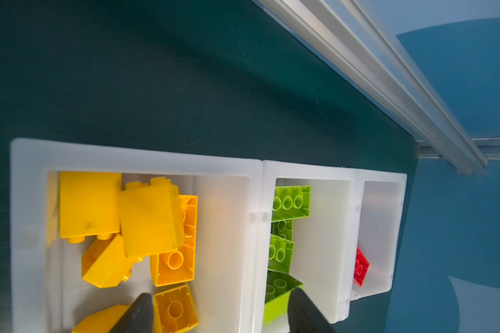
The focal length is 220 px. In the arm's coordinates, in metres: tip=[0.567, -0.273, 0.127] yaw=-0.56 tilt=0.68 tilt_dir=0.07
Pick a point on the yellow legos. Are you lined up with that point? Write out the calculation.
Yellow legos: at (146, 218)
Spot straight below the gripper: (174, 242)
Error right in the picture ≈ -0.014 m
Error up in the picture ≈ 0.015 m
Picture right, in the arm's axes = (cos(yaw), sin(yaw)) = (cos(-0.56), sin(-0.56)) = (0.847, -0.531)
Picture up, in the arm's axes = (-sin(yaw), cos(yaw)) = (0.531, 0.847)
Move = error right × picture right + error up × picture up = -0.014 × (0.847, -0.531) + 0.015 × (0.531, 0.847) = (-0.004, 0.020) m
Goal = tip + move = (0.567, -0.273) + (-0.004, 0.020) = (0.563, -0.253) m
Distance to move = √((-0.004)² + 0.020²) = 0.02040 m
Lined up (within 0.02 m)? 0.02040 ≥ 0.02, so no
